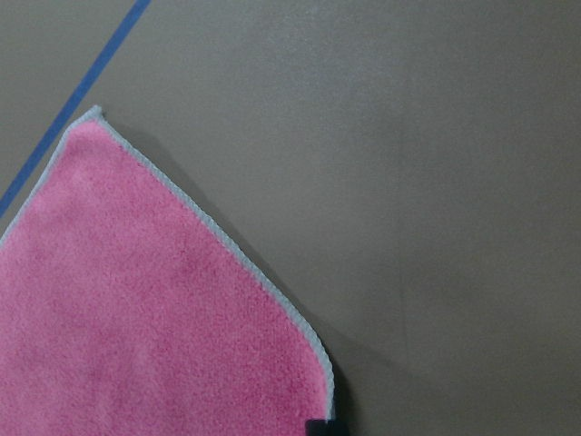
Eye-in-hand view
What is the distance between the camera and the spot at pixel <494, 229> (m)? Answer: 0.17 m.
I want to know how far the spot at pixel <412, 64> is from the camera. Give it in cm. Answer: 19 cm.
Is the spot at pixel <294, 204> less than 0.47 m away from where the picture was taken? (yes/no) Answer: Yes.
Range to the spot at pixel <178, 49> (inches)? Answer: 10 in.
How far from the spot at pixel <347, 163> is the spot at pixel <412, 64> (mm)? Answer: 54 mm.
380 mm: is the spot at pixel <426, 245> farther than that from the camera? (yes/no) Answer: No.
